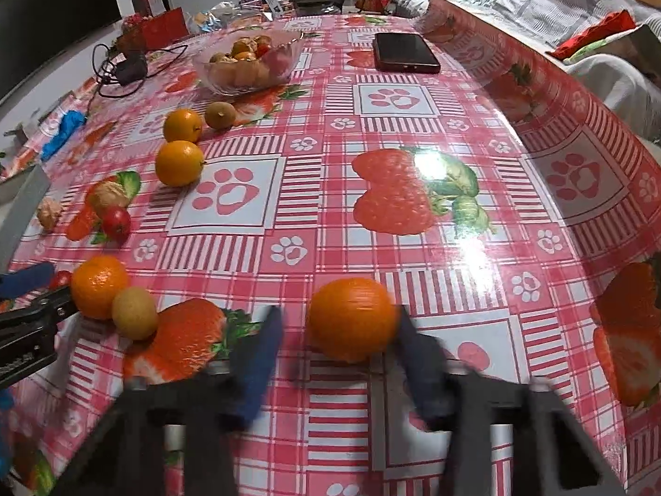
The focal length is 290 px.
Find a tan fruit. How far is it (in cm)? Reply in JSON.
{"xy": [132, 311], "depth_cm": 10.8}
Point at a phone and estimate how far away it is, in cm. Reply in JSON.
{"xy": [398, 51], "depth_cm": 30.9}
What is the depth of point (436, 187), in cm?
17.3
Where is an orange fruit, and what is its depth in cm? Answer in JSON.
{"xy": [351, 324], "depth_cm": 9.8}
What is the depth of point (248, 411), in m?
0.064
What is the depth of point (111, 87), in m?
0.409
